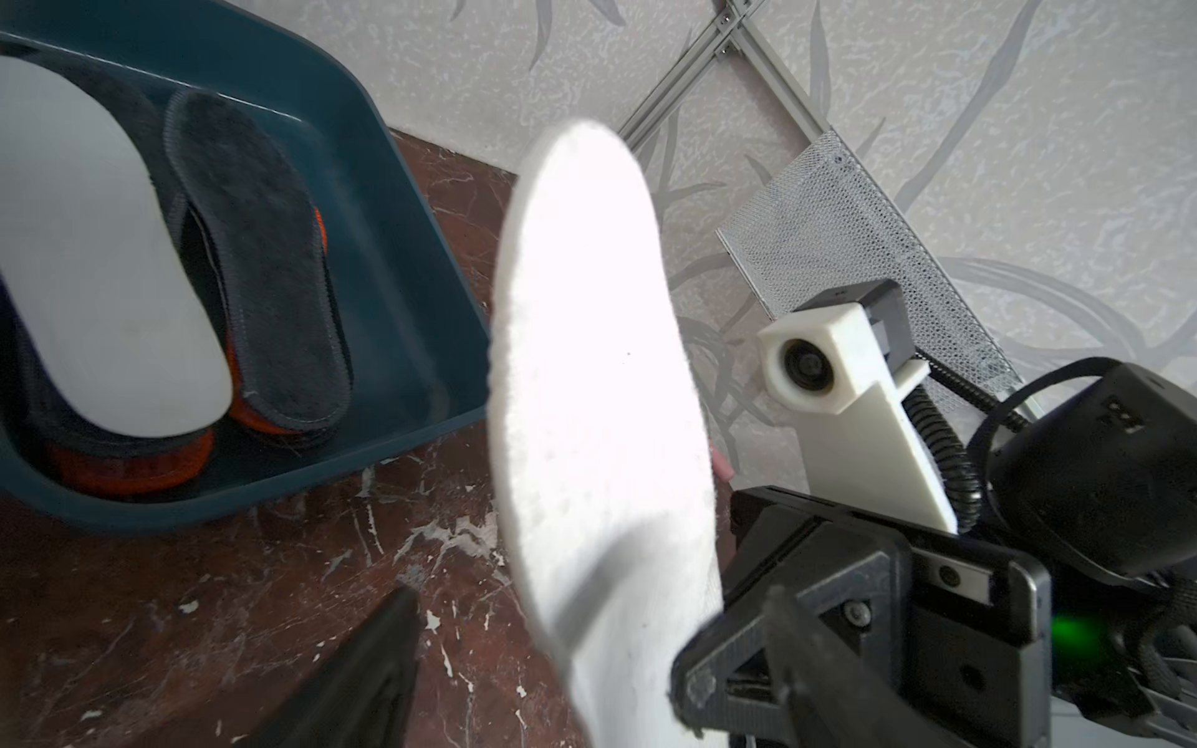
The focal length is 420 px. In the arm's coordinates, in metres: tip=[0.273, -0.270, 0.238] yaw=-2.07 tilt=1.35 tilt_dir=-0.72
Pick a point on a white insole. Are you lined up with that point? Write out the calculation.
White insole: at (131, 354)
Where the gripper would land, going straight down: (289, 730)
Offset right in the image ≈ -0.139 m
Offset up in the image ≈ 0.112 m
Image right, in the arm's axes = (cos(yaw), sin(yaw)) = (cos(-2.07), sin(-2.07)) = (-0.479, -0.878)
Image up, in the arm's axes = (-sin(yaw), cos(yaw)) = (0.878, -0.479)
Move = offset right × image right + offset up × image up = -0.139 × (-0.479, -0.878) + 0.112 × (0.878, -0.479) = (0.165, 0.068) m
Target = tip + move = (0.273, -0.270) + (0.165, 0.068) = (0.438, -0.202) m
Distance to move = √(0.165² + 0.068²) = 0.178 m
Lined up (within 0.02 m)? 0.178 ≥ 0.02, so no
